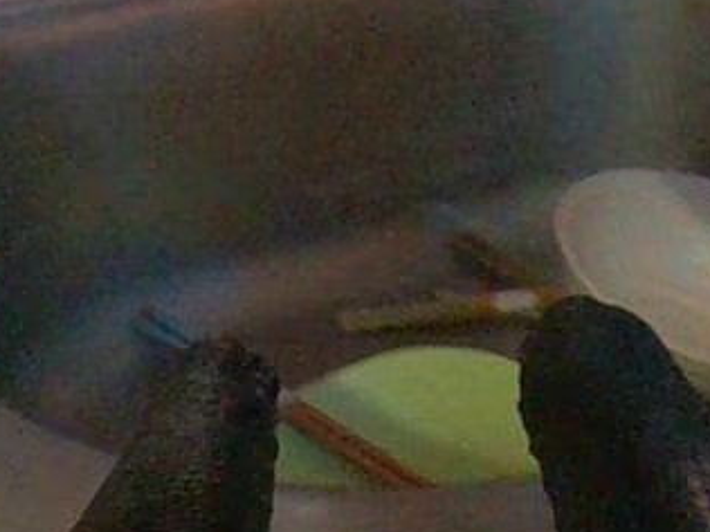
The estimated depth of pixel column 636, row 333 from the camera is 93 millimeters.
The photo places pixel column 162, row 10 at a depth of 436 millimeters.
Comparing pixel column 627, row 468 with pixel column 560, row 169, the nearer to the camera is pixel column 627, row 468.
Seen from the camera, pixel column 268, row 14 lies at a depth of 464 millimeters.
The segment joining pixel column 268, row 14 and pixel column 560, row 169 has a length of 216 millimeters.
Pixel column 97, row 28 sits 421 millimeters from the camera.
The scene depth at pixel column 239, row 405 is 88 millimeters.
